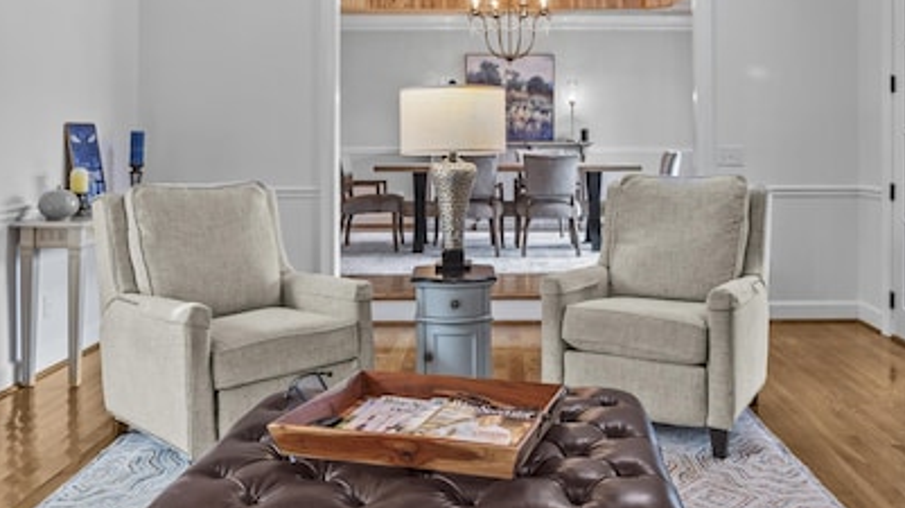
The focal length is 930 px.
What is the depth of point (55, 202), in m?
4.121
